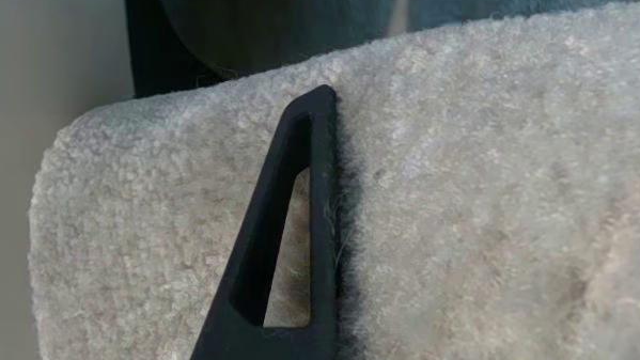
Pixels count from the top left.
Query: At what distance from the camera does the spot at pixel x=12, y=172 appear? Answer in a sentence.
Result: The camera is separated from the spot at pixel x=12, y=172 by 217 millimeters.
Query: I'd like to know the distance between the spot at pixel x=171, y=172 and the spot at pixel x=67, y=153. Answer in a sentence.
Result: The estimated distance from the spot at pixel x=67, y=153 to the spot at pixel x=171, y=172 is 63 millimeters.
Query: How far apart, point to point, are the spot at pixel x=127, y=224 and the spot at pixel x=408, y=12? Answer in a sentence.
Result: The real-world distance between the spot at pixel x=127, y=224 and the spot at pixel x=408, y=12 is approximately 184 millimeters.
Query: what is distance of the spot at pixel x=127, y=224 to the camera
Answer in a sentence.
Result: The camera sees the spot at pixel x=127, y=224 at a depth of 160 millimeters.
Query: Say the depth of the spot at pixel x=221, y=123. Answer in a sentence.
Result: The camera is separated from the spot at pixel x=221, y=123 by 154 millimeters.
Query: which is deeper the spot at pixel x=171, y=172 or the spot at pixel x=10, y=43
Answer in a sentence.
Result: When the spot at pixel x=171, y=172 and the spot at pixel x=10, y=43 are compared by camera distance, the farther is the spot at pixel x=10, y=43.
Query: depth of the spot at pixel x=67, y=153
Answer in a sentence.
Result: Along the camera's viewing axis, the spot at pixel x=67, y=153 is 204 millimeters out.
